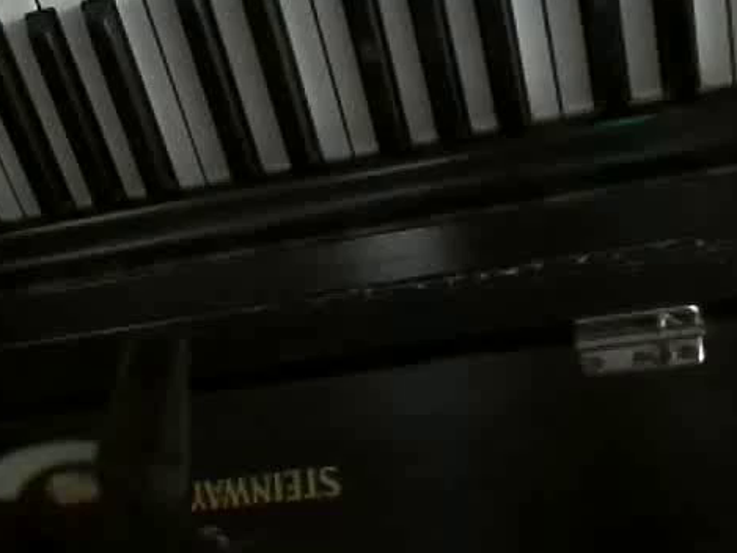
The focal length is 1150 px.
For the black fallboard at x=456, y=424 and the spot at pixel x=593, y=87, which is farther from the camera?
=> the spot at pixel x=593, y=87
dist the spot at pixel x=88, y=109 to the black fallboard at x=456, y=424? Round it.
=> 22 cm
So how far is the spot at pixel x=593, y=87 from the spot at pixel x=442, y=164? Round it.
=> 7 cm
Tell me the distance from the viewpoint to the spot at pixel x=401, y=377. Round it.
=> 45 cm
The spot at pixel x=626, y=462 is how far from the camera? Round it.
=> 41 cm
